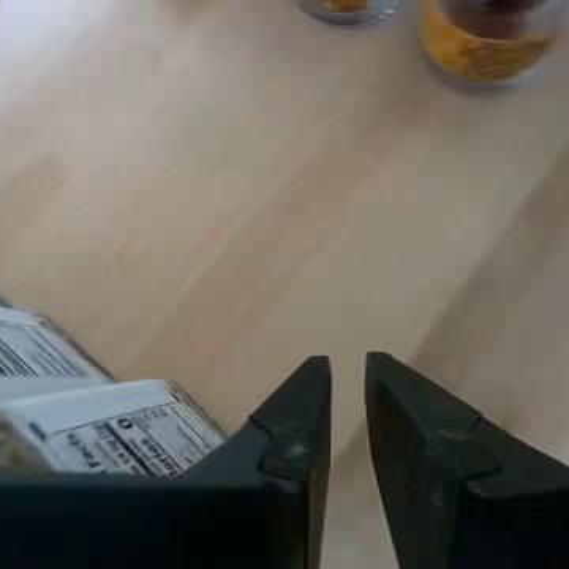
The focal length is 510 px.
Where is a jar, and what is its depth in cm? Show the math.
Pixel: (486, 37)
Edge pixels: (422, 42), (553, 42)
Span in the image = 553 - 422 = 131 px
Physical span ≈ 3.6 cm
Distance from the camera = focal length * physical span / span in the image = 510 * 3.6 / 131 = 14.0 cm
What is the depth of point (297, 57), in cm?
16.9
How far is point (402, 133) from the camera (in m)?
0.161
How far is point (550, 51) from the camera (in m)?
0.160
